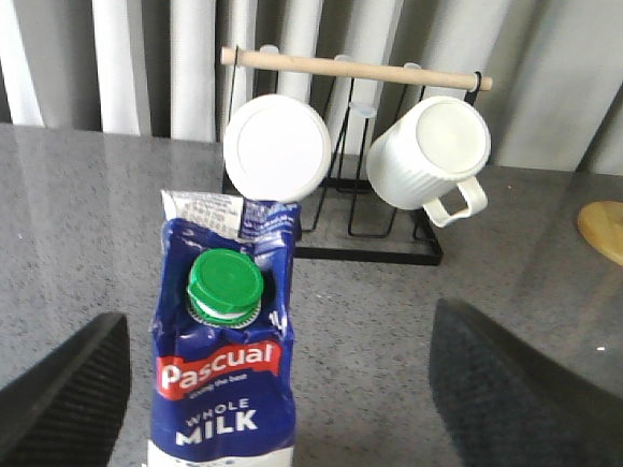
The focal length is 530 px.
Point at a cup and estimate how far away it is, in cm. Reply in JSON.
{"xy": [433, 152], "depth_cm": 43.4}
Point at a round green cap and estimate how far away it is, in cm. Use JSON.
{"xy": [225, 288], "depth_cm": 21.1}
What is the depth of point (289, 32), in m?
0.596
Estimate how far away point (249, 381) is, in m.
0.230
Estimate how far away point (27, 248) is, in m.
0.480
